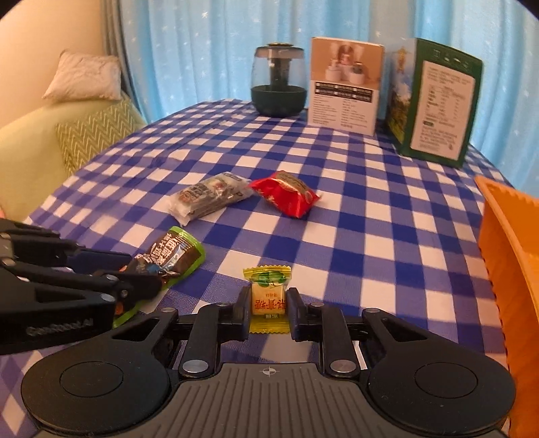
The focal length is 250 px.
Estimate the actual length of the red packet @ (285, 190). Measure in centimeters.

I'd guess 4.9 cm.

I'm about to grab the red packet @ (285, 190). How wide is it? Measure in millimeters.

Probably around 34 mm.

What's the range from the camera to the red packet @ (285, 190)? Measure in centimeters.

The depth is 23.2 cm.

